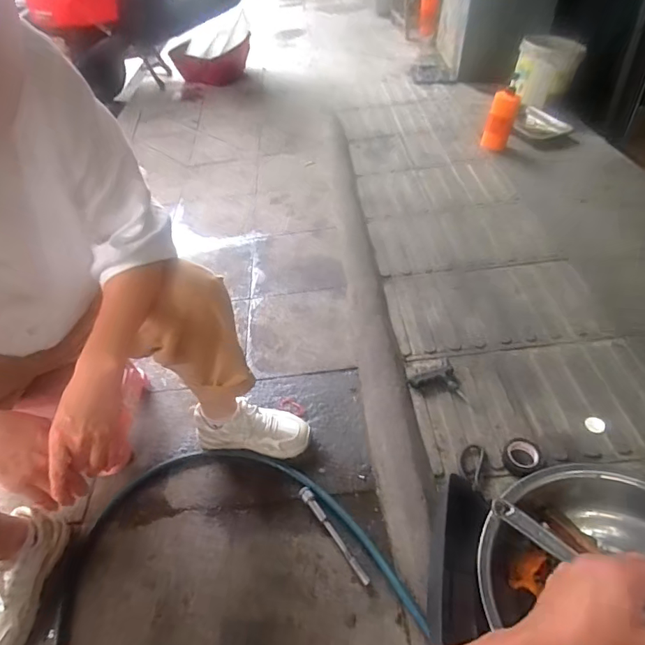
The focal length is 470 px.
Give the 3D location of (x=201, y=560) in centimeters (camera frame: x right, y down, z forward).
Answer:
(-21.0, 41.2, 80.7)

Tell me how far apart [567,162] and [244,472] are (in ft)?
4.885

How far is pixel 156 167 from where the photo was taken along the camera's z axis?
174.3 centimetres

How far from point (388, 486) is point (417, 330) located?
16.09 inches

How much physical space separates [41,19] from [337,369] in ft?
7.251

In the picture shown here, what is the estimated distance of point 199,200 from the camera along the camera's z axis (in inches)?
63.65

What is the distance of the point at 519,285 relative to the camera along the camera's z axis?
46.40 inches

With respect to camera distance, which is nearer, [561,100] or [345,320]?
[345,320]

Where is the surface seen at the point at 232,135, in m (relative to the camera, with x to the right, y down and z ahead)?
(-0.380, -0.788, 1.961)

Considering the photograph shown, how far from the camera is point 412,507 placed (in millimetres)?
807

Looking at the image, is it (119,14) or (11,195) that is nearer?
(11,195)

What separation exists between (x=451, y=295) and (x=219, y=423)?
65.7cm

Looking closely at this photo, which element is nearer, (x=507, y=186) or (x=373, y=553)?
(x=373, y=553)

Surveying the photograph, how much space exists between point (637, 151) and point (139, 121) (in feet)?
6.980

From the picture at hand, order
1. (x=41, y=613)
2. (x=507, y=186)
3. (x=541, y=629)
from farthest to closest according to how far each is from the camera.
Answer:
1. (x=507, y=186)
2. (x=41, y=613)
3. (x=541, y=629)

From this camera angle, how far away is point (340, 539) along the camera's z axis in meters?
0.804

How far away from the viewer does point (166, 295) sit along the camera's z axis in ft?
1.953

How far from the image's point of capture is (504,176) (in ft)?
4.940

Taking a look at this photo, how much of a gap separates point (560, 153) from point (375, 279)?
0.960 metres

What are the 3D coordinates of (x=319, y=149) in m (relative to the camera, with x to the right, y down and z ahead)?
(-0.012, -0.670, 1.808)

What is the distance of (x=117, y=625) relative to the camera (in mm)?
732

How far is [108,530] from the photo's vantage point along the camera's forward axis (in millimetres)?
834

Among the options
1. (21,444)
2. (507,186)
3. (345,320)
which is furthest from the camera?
(507,186)
